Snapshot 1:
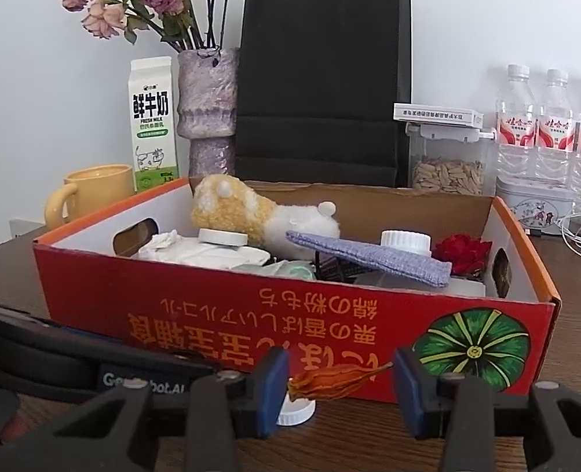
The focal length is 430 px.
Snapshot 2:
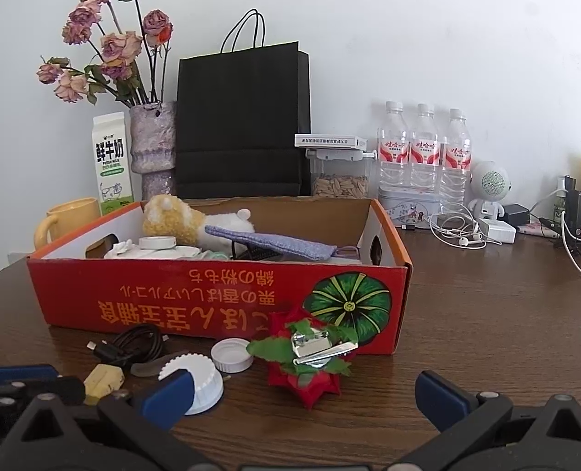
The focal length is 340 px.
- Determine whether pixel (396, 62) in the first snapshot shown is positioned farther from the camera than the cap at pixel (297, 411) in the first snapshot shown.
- Yes.
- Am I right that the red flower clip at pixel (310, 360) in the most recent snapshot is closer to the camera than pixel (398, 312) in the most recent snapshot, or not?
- Yes.
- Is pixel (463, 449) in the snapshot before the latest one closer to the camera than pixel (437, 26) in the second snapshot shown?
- Yes.
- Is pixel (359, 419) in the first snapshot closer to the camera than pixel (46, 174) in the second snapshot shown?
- Yes.
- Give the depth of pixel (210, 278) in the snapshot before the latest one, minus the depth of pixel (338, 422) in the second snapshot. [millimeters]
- 49 mm.
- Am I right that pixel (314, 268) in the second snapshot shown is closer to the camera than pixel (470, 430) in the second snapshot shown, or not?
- No.
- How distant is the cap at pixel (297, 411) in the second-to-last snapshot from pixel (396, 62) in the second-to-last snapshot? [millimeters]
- 469 mm.
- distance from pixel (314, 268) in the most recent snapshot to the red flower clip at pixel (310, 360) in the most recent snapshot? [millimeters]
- 58 mm.
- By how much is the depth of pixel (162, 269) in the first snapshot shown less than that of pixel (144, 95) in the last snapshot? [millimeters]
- 401 mm.
